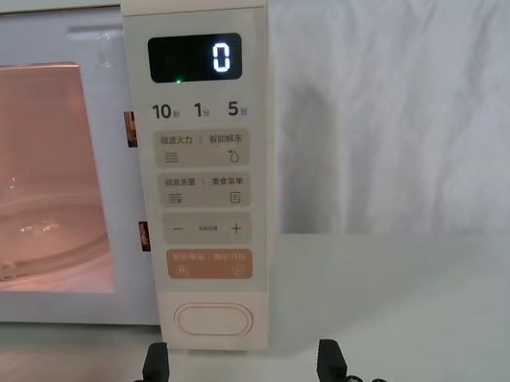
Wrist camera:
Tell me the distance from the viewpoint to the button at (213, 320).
About 27.9 cm from the camera.
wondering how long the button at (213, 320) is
It's about 5.7 cm long.
